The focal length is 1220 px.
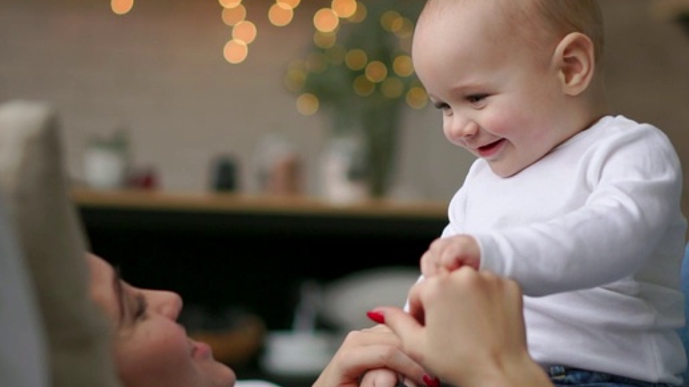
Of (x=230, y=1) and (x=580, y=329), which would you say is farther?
(x=230, y=1)

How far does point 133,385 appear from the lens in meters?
0.89

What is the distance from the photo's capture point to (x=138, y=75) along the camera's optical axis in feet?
17.3

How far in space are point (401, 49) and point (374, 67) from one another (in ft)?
0.73

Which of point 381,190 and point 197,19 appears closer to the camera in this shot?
point 381,190

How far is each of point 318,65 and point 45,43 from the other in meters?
1.25

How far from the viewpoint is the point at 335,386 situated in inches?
39.7

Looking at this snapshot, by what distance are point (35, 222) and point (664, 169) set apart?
0.49 metres

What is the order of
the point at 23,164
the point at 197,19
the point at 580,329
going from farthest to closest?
the point at 197,19, the point at 580,329, the point at 23,164

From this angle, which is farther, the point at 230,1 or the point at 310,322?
the point at 230,1

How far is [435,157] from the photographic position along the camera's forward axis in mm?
5550

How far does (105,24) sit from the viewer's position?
17.2 ft

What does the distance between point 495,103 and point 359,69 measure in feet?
12.1

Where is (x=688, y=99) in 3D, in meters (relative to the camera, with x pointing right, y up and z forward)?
(1.31, 0.36, 4.66)

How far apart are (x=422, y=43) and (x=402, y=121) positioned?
158 inches

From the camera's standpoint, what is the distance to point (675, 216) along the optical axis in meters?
0.94

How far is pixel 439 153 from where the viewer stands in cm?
556

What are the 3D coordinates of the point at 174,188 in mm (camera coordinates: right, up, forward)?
(-733, 23, 5290)

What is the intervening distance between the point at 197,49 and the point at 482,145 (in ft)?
14.6

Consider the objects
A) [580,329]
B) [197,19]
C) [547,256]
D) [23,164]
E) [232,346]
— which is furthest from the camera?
[197,19]

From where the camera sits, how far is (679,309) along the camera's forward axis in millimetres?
1007

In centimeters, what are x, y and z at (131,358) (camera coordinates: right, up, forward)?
(-15, -12, 89)

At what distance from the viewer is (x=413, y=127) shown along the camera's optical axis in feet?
18.2
